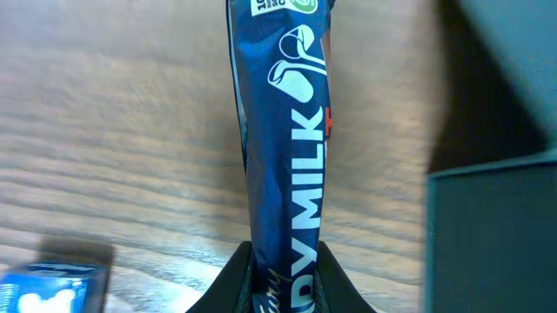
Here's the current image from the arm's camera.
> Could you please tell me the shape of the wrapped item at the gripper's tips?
It is long and narrow, like a bar.
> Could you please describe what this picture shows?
The picture shows a dark blue wrapped bar with white lettering between two black gripper tips, above a wooden surface with a shiny blue item at the lower left and a dark box-like object at the right.
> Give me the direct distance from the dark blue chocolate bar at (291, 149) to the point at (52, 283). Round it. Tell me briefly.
14 cm or so.
